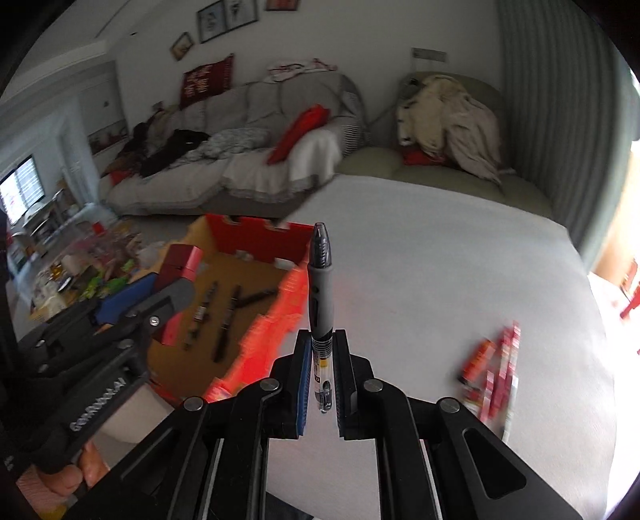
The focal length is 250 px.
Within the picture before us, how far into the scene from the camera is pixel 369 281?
0.392 metres

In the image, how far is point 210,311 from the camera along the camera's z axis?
1.197 ft

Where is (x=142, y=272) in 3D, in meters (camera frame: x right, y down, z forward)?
(-0.288, -0.003, 0.320)

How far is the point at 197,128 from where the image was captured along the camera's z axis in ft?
5.577

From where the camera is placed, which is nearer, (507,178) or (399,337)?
(399,337)

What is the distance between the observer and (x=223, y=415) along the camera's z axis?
0.067 m

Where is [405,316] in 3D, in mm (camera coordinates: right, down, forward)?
(118, 61, 335)

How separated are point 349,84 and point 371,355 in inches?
71.14

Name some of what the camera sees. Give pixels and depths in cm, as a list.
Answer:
- cardboard box (256, 239): 41.3 cm
- pale grey table (440, 280): 37.8 cm
- red box (180, 263): 14.4 cm

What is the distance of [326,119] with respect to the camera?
1221 millimetres

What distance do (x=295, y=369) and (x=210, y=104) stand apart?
7.604ft

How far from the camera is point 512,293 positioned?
0.334 m

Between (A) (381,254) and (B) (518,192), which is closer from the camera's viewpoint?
(A) (381,254)

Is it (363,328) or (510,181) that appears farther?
(510,181)

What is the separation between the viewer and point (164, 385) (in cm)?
27.1

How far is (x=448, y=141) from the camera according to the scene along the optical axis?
0.986m

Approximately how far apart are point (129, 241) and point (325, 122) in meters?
1.179

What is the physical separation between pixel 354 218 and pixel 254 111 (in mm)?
1585
